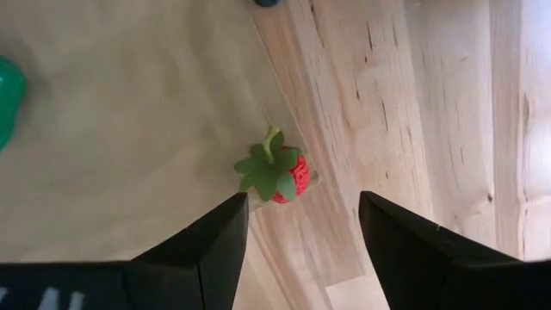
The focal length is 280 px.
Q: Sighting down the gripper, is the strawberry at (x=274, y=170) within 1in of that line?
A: Yes.
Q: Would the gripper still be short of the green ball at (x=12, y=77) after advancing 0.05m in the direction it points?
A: No.
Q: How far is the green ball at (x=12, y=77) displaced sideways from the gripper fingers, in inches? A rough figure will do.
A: 5 left
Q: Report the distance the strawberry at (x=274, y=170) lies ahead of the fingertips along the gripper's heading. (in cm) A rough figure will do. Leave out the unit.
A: 4
